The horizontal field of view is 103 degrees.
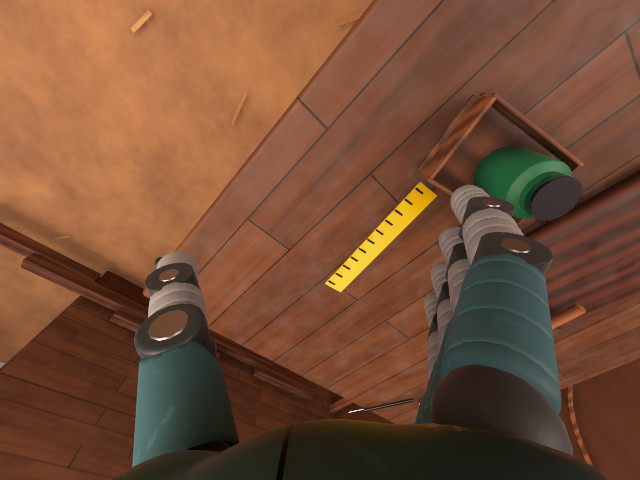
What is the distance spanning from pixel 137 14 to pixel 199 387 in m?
1.164

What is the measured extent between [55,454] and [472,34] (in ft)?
4.778

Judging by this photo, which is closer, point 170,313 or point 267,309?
point 170,313

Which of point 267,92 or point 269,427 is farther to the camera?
point 269,427

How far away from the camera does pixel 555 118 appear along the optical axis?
31.2cm

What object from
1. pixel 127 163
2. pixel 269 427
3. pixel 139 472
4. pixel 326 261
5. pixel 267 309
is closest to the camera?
pixel 139 472

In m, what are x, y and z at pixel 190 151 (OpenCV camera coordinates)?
(-0.511, -0.349, 1.012)

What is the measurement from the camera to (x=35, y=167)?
103.0cm

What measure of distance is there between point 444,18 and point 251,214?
0.313 m

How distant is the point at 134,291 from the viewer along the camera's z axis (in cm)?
132.4

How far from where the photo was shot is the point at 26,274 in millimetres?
1307

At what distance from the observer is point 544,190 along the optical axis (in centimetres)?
25.5

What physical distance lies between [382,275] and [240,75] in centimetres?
86.1

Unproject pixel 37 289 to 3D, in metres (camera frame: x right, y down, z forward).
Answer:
(-1.499, 0.263, 1.360)

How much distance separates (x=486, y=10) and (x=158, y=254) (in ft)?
4.668

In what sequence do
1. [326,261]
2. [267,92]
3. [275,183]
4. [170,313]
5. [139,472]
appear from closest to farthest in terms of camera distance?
[139,472]
[170,313]
[275,183]
[326,261]
[267,92]

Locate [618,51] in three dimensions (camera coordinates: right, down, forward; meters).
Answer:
(0.324, -0.204, 0.278)

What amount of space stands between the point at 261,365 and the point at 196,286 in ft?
5.112

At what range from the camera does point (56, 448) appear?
82.7 cm

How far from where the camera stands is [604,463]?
0.835m

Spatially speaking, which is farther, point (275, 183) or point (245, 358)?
point (245, 358)

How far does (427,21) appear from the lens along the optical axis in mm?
261

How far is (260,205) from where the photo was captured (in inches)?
14.27
